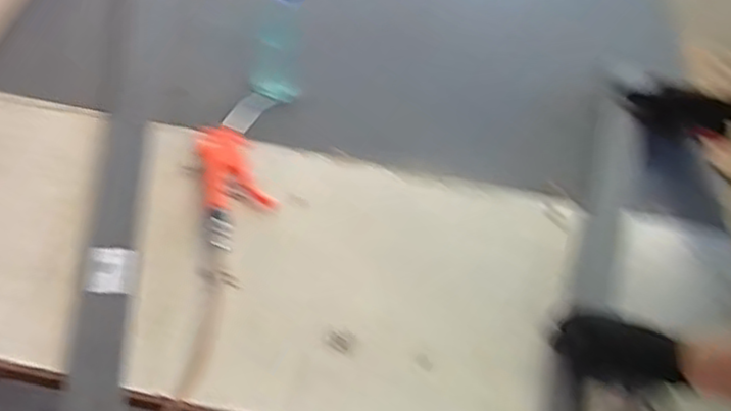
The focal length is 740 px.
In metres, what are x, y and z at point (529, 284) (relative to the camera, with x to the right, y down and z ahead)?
(0.187, 0.090, 0.883)

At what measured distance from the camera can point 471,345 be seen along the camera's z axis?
0.825 metres

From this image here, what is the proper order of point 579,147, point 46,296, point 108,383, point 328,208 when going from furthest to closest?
point 579,147, point 328,208, point 46,296, point 108,383

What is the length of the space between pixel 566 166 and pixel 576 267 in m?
0.173

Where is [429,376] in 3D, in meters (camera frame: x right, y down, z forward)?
(0.066, 0.182, 0.806)

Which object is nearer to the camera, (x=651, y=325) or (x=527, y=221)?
(x=651, y=325)

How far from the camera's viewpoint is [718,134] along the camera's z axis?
1.116m

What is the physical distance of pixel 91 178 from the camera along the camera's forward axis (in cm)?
93.8

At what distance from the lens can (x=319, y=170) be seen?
0.977 meters

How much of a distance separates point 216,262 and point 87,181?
0.227m

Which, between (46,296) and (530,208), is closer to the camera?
(46,296)

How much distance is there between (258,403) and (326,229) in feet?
0.750

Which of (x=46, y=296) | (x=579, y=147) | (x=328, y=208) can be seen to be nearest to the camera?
(x=46, y=296)

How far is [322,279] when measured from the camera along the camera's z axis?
0.859 metres

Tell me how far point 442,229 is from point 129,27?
1.837ft

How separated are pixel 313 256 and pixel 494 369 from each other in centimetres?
23.7

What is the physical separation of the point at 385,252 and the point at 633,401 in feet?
0.985

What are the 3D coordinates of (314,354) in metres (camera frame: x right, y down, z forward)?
(-0.057, 0.165, 0.820)

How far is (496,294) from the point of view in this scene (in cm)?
86.3

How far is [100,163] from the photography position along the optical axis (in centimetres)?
94.9

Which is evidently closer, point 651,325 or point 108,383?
point 108,383

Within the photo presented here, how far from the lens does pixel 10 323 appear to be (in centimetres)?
78.7

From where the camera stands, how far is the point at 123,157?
94.9 centimetres
